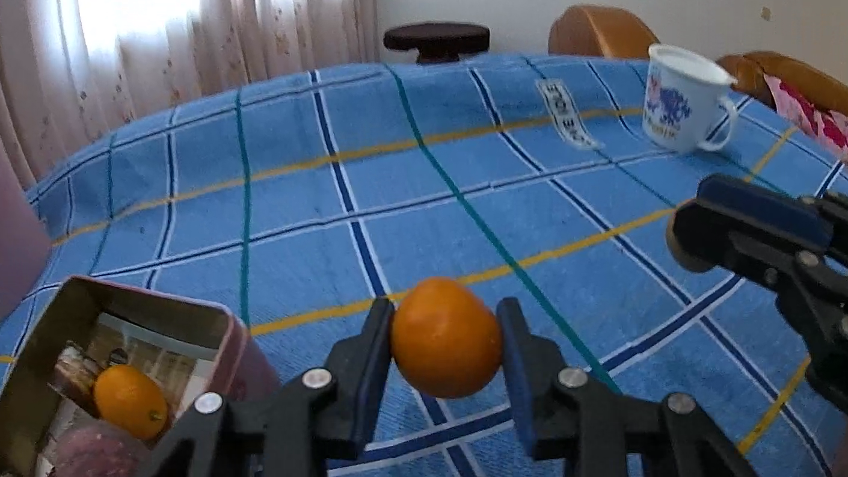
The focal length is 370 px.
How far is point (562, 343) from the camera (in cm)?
16.6
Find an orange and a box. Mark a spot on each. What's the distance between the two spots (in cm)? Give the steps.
Orange: pixel (447, 337), depth: about 9.6 cm
Box: pixel (226, 362), depth: about 11.0 cm
Offset across the image: about 8.3 cm
Depth offset = 11.0 - 9.6 = 1.4 cm
Distance = sqrt(offset across the image^2 + depth offset^2) = sqrt(8.3^2 + 1.4^2) = 8.4 cm
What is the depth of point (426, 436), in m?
0.13
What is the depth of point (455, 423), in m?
0.14
